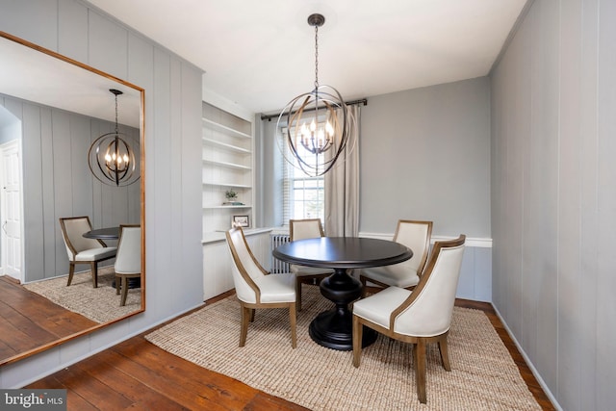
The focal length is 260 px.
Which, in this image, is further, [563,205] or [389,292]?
[389,292]

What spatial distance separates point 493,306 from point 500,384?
1496 mm

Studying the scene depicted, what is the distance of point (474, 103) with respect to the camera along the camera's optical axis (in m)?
3.09

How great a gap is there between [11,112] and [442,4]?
2979mm

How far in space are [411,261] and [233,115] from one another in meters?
3.29

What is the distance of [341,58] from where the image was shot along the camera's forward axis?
2652 millimetres

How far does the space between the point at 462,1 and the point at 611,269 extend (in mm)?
1934

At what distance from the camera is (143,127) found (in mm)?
2295

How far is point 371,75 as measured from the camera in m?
3.02

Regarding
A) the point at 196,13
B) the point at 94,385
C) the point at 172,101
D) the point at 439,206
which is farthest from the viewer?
the point at 439,206

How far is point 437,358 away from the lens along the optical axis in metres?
1.92

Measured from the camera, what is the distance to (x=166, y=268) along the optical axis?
2.53 m

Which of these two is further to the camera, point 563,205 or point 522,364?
point 522,364

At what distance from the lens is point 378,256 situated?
1914mm

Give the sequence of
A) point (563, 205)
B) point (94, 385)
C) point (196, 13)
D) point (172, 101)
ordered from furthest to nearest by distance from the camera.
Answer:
point (172, 101)
point (196, 13)
point (94, 385)
point (563, 205)

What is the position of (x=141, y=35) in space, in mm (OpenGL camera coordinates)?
(-1459, 1489, -2273)

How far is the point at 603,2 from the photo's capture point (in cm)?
109

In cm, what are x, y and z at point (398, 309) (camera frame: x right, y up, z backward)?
(54, -62, -155)

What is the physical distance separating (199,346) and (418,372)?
1634mm

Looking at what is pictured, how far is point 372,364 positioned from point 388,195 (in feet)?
7.17

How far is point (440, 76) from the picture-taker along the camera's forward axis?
305 cm

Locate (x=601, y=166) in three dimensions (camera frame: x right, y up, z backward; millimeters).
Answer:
(1255, 165, -1114)

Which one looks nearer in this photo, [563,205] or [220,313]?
[563,205]
